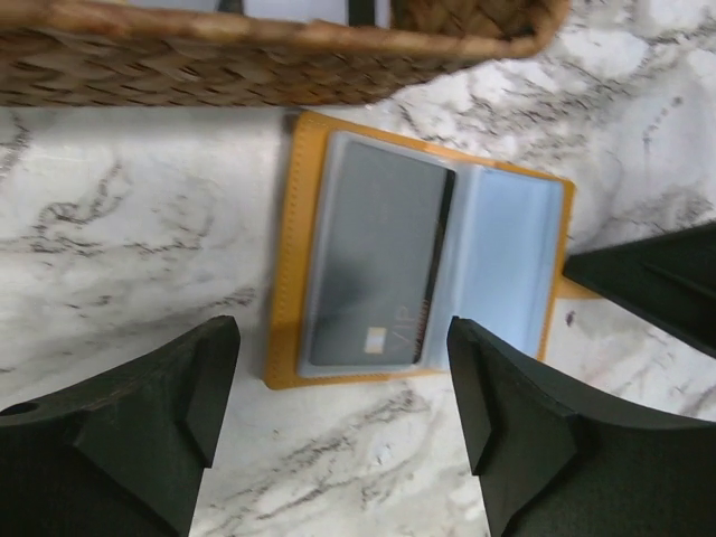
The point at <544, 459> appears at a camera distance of 76 mm.
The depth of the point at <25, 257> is 128 mm.
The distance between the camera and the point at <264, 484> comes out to 181 mm.
